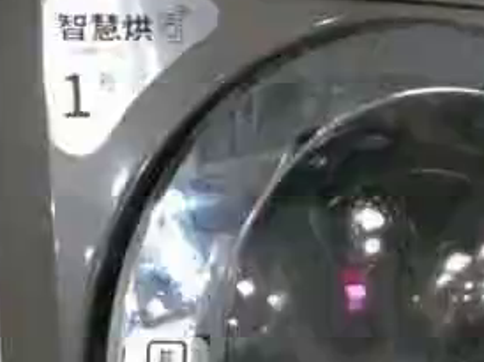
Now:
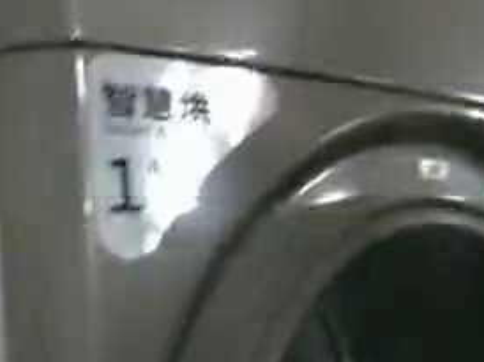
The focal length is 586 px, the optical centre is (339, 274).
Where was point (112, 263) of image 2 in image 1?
[66, 160]
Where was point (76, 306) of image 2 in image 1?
[39, 195]
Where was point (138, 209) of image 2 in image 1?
[88, 114]
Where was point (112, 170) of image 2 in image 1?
[65, 84]
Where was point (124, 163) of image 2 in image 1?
[76, 78]
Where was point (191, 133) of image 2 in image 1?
[136, 48]
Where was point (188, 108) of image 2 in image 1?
[132, 29]
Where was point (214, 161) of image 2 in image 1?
[159, 69]
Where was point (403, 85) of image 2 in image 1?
out of view
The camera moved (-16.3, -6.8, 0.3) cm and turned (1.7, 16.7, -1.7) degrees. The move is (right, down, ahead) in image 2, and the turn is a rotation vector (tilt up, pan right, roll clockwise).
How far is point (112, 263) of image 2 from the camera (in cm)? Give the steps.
Match in image 1: (66, 160)
Lens distortion: small
Without the rotation = (66, 160) rotated by (-1.7, -16.7, 1.7) degrees = (-175, 143)
Parallax in x = -175 - 112 = -287 px
Pixels from centre = -175 - 339 = -514 px
Depth = (focal length * move right - pixels from centre * move ahead) / parallax = (586 * (-16.3) - (-514) * 0.3) / (-287) = (-9551.8 - (-154.2)) / (-287) = -9397.6 / (-287) = 32.7 cm
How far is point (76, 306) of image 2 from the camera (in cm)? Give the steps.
Match in image 1: (39, 195)
Lens distortion: small
Without the rotation = (39, 195) rotated by (-1.7, -16.7, 1.7) degrees = (-218, 183)
Parallax in x = -218 - 76 = -294 px
Pixels from centre = -218 - 339 = -557 px
Depth = (focal length * move right - pixels from centre * move ahead) / parallax = (586 * (-16.3) - (-557) * 0.3) / (-294) = (-9551.8 - (-167.1)) / (-294) = -9384.7 / (-294) = 31.9 cm
